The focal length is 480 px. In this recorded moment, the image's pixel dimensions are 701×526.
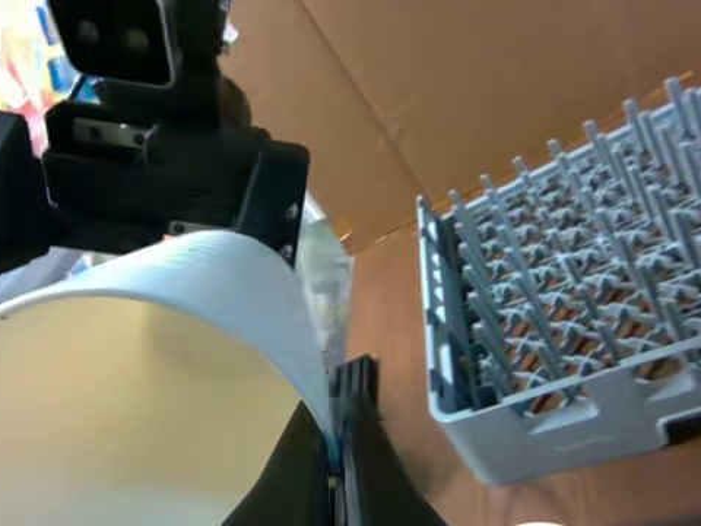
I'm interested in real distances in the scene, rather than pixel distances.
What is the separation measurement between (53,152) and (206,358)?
0.15m

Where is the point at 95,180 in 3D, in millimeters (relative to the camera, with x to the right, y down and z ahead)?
(-121, -39, 217)

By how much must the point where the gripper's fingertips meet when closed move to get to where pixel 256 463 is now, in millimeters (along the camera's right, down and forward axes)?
(-20, 20, 32)

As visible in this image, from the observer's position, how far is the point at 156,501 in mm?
118

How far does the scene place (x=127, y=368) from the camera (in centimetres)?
12.6

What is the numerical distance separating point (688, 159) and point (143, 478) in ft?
2.07

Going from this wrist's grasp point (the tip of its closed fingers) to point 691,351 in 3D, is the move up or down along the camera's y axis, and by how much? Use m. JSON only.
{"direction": "down", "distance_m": 0.031}

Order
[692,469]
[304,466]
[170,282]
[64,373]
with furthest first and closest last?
[692,469] > [64,373] > [170,282] > [304,466]

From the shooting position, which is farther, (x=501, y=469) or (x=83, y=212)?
(x=501, y=469)

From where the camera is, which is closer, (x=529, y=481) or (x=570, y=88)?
(x=529, y=481)

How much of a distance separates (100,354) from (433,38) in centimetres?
80.0

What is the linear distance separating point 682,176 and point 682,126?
0.11 metres

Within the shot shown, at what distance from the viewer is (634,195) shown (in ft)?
2.08

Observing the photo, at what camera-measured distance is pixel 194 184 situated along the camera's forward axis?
0.717 ft

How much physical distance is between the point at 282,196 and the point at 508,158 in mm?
790

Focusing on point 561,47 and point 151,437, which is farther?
point 561,47

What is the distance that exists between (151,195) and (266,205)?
0.07 meters

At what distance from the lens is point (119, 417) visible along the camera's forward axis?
12.3 centimetres

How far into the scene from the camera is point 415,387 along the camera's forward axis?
63.1 cm

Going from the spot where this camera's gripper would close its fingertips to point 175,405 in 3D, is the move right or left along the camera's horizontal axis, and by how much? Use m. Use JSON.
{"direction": "left", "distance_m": 0.044}

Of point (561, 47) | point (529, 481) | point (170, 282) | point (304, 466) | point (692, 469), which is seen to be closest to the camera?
point (304, 466)

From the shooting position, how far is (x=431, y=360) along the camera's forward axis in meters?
0.50

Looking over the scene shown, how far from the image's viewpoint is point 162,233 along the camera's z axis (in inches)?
9.09

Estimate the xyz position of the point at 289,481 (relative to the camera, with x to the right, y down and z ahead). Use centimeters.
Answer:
(-0.8, 2.8, 6.0)

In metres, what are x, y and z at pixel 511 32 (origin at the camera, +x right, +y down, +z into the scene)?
(0.259, -0.371, 0.772)

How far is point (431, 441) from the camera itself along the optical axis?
550 millimetres

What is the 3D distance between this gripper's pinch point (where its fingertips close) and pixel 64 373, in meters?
0.07
